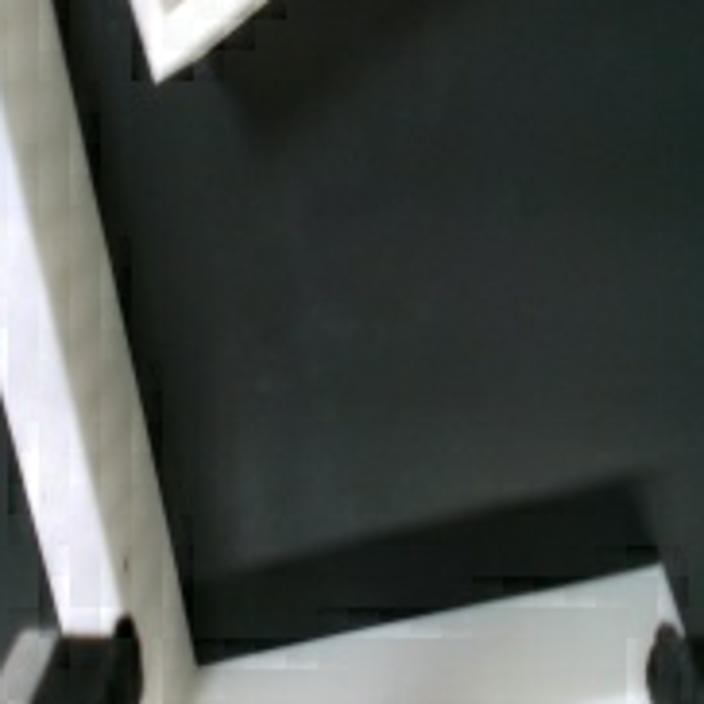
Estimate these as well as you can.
the spot at pixel <330, 609> distance to camera (centimetres): 19.5
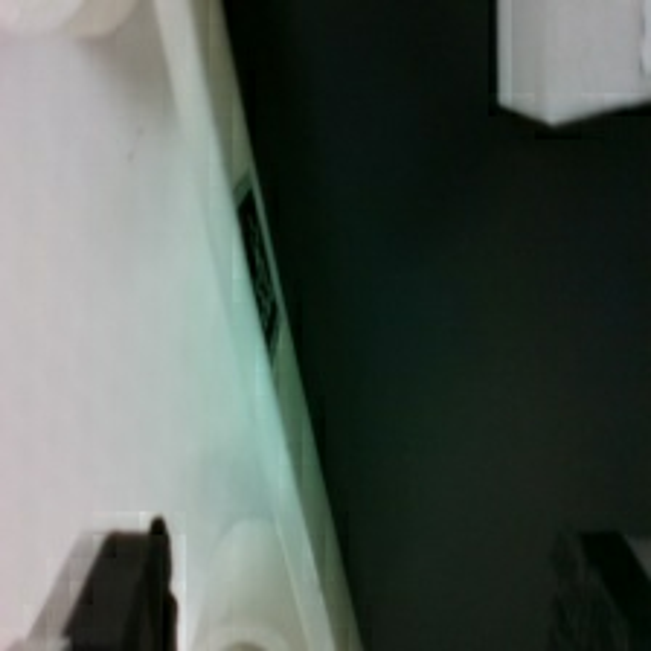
the spot at pixel <245, 324> distance to camera (centimetres): 10.1
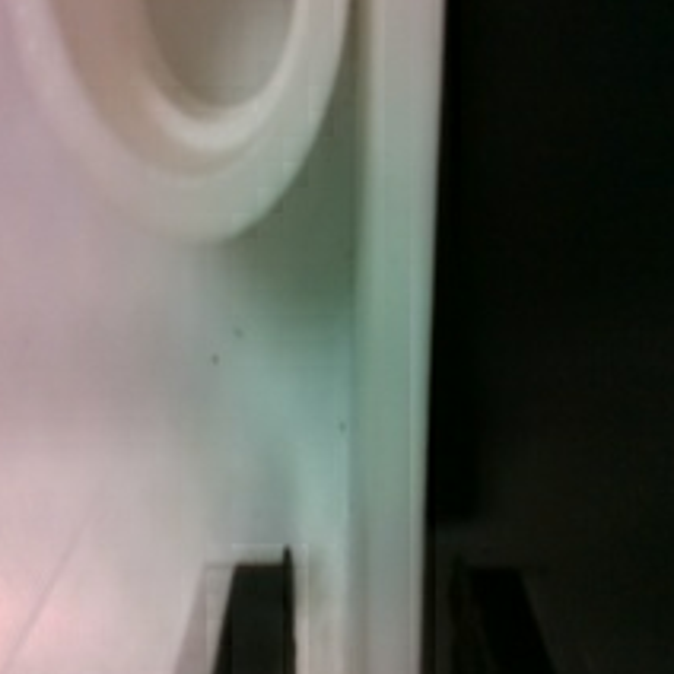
the spot at pixel <631, 367> distance to camera (centimetres): 9.0
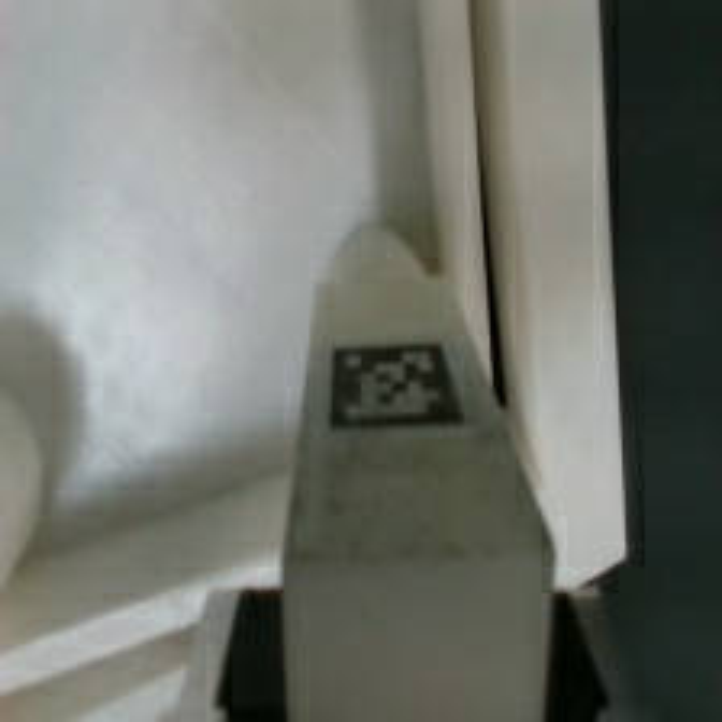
the spot at pixel <143, 501> distance to camera (centimetres): 14.7
